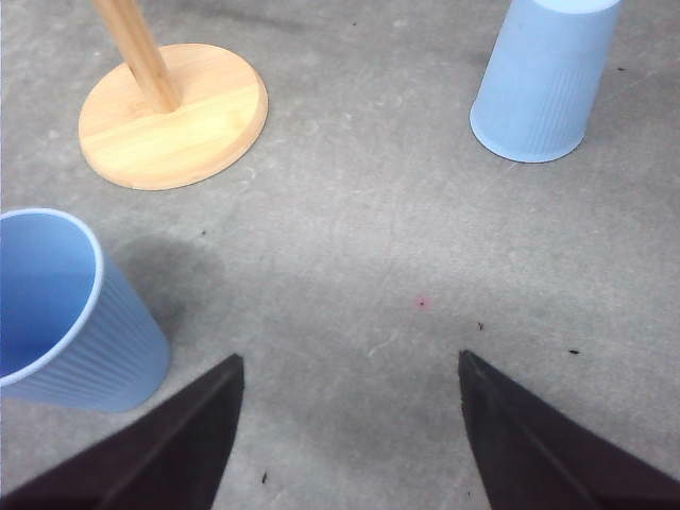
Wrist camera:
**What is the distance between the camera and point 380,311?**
29.7 centimeters

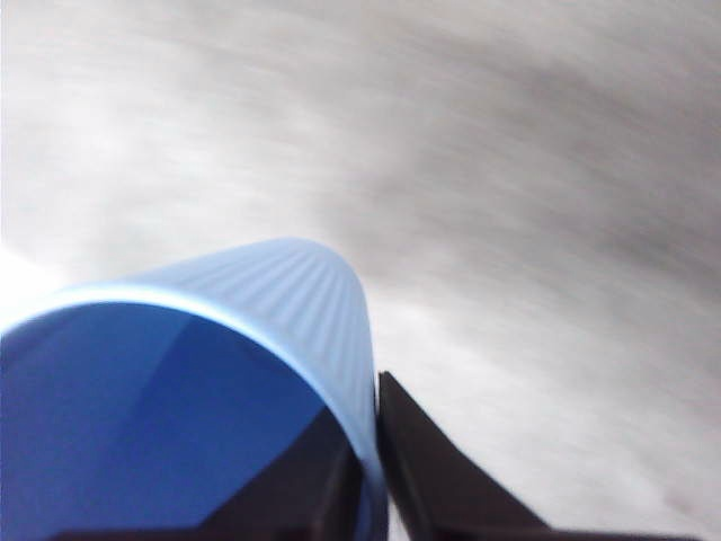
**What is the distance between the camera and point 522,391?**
21.5 centimeters

